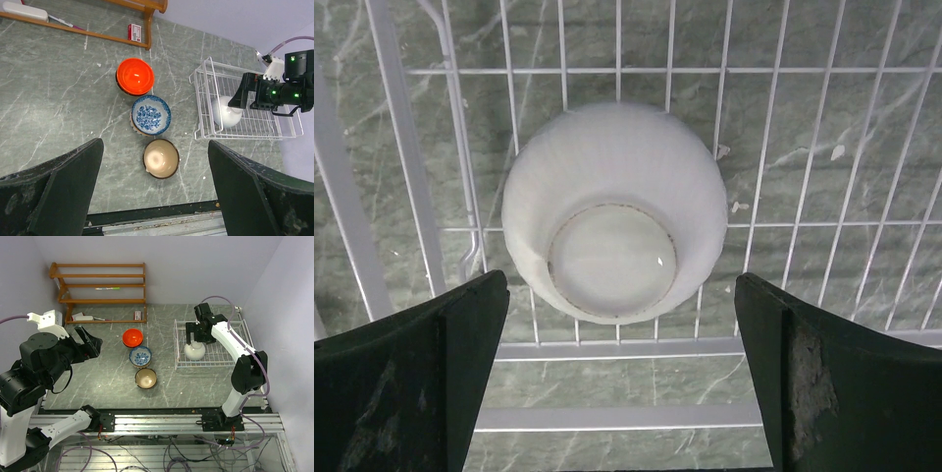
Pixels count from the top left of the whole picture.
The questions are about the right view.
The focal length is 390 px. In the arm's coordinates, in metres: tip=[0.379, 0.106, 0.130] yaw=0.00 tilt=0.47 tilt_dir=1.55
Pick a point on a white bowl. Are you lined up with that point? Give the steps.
White bowl: pixel (614, 211)
Going straight down, the gripper lands at: (627, 264)
Gap right in the picture ≈ -0.005 m
Gap up in the picture ≈ 0.023 m
Picture right, in the arm's axes = (cos(yaw), sin(yaw)) = (cos(0.00), sin(0.00)) = (1.000, 0.000)
Picture up, in the arm's axes = (-sin(yaw), cos(yaw)) = (0.000, 1.000)
Move = gap right × picture right + gap up × picture up = -0.005 × (1.000, 0.000) + 0.023 × (0.000, 1.000) = (-0.005, 0.023) m
Goal = tip + move = (0.379, 0.106) + (-0.005, 0.023) = (0.374, 0.129) m
Distance to move = √((-0.005)² + 0.023²) = 0.024 m
Lined up (within 0.02 m)? 0.024 ≥ 0.02, so no
